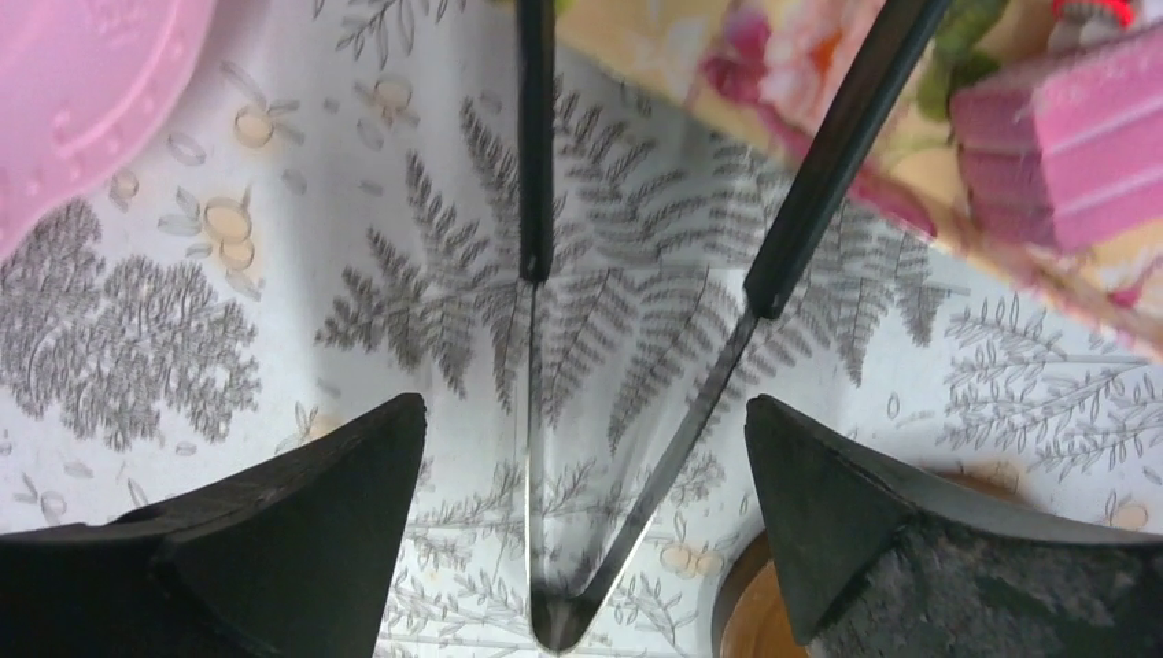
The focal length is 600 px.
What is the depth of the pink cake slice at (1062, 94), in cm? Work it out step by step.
Actual size ~ 1.6 cm
Endpoints: (1052, 57), (1075, 140)
Size in the image = sqrt((1075 - 1052)**2 + (140 - 57)**2) = 86 px
Distance from the camera = focal length * actual size / size in the image = 600 * 1.6 / 86 = 11.2 cm
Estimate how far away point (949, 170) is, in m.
0.134
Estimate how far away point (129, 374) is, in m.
0.156
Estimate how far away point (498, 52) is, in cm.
13.0
